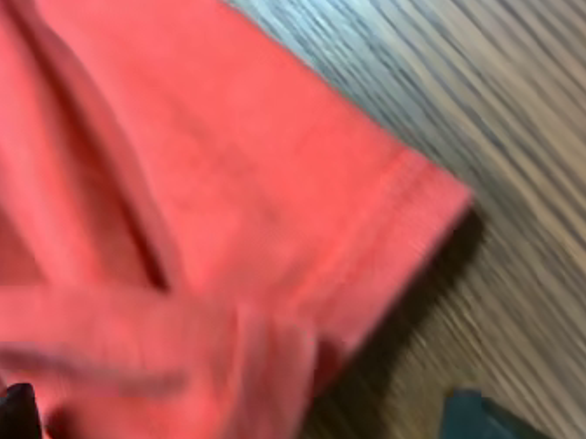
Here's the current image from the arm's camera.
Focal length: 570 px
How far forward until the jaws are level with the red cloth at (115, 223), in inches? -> 1.6
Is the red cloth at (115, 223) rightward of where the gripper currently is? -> No
